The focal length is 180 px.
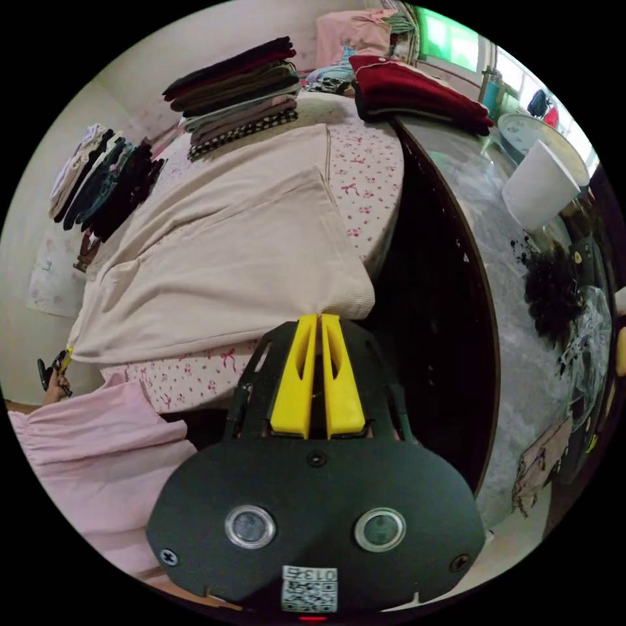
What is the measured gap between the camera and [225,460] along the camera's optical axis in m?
0.043

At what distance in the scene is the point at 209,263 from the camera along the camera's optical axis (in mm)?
274

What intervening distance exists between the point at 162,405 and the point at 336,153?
601 mm

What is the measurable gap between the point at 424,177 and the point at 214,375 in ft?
1.653

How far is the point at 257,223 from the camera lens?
27.1 cm

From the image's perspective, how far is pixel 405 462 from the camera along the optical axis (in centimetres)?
4.1

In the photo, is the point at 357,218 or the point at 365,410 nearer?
the point at 365,410

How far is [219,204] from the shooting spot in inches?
11.92

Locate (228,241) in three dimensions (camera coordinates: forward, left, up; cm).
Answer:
(27.5, 14.5, 13.0)

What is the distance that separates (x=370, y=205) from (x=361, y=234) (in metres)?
0.059

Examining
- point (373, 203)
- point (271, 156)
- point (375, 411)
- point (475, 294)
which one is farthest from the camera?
point (271, 156)

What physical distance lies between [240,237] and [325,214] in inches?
5.66

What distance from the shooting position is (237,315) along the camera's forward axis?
243mm

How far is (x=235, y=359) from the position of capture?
0.238 m

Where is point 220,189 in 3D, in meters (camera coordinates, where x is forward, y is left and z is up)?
(0.314, 0.205, 0.284)

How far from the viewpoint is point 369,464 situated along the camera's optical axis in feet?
0.139

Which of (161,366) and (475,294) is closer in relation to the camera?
(475,294)

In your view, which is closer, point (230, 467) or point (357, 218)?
point (230, 467)

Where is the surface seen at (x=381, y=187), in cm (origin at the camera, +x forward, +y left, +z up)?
(24.6, -11.3, 21.7)

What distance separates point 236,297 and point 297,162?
0.298m

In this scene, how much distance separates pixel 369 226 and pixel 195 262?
298 millimetres

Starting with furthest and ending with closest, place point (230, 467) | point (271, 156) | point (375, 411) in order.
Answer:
point (271, 156)
point (375, 411)
point (230, 467)

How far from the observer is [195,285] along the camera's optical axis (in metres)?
0.271
